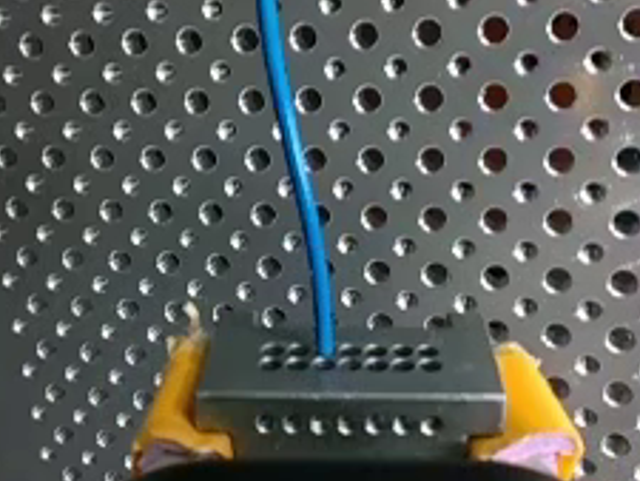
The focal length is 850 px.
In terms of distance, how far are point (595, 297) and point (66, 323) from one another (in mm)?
204

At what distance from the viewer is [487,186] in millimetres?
274

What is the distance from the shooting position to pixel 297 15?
0.273m

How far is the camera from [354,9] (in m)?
0.267

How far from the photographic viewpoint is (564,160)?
0.875ft

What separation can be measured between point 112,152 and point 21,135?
0.038 m

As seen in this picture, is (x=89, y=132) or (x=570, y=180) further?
(x=89, y=132)

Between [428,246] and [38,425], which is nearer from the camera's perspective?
[428,246]

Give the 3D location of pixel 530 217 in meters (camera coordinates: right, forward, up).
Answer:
(0.068, 0.274, 0.007)

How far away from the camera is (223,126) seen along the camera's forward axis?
297 mm

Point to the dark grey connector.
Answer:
[351,379]

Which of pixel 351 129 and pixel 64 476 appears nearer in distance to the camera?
pixel 351 129

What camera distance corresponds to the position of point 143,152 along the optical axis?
1.008 feet

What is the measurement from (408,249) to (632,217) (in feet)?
0.241

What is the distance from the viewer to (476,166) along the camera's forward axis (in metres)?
0.273

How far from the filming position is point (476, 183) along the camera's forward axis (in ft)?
0.903

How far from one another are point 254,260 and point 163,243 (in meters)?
0.036

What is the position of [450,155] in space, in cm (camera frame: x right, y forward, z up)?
(4.2, 27.4, 2.7)
